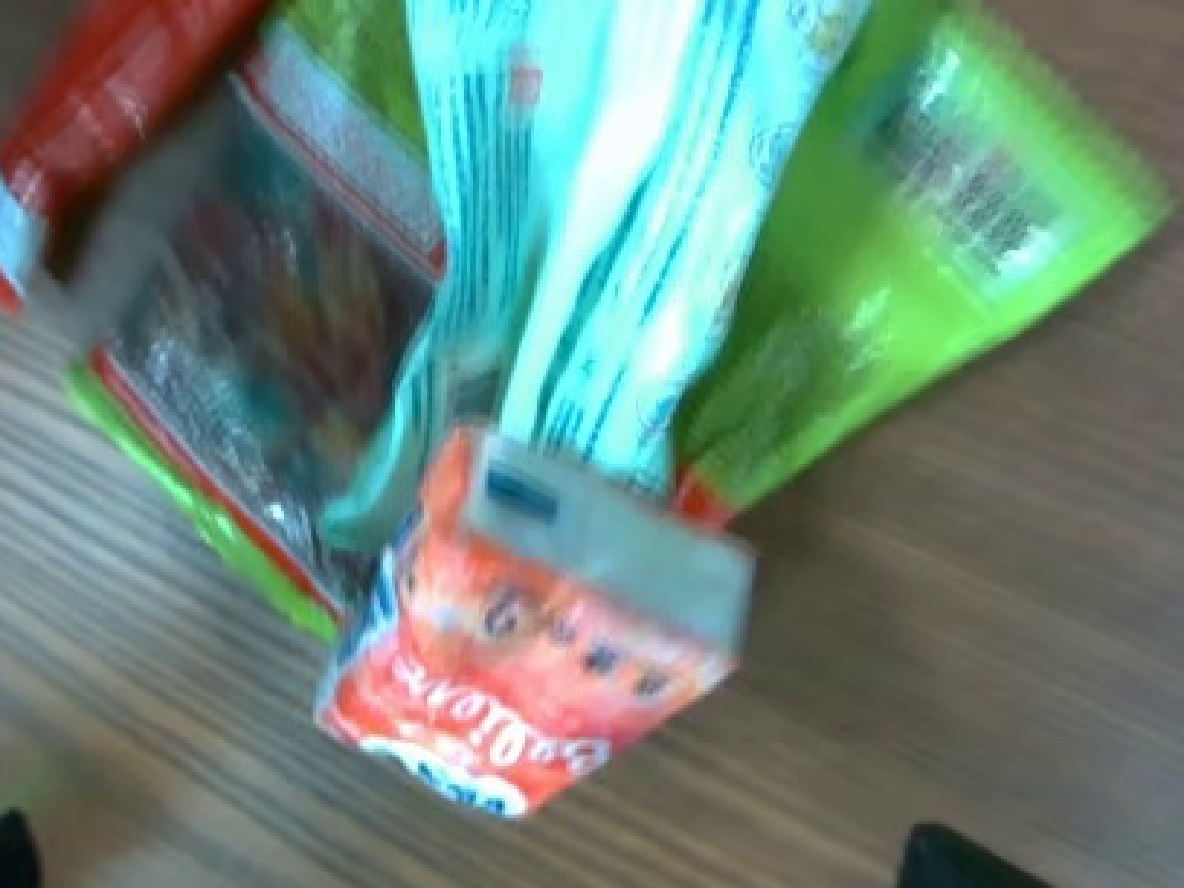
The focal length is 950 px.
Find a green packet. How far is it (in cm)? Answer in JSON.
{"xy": [967, 198], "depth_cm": 14.9}
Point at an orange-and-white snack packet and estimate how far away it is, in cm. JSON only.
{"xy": [547, 628], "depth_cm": 13.5}
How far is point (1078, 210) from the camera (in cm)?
14.2
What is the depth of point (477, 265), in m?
0.151
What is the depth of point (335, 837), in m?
0.270
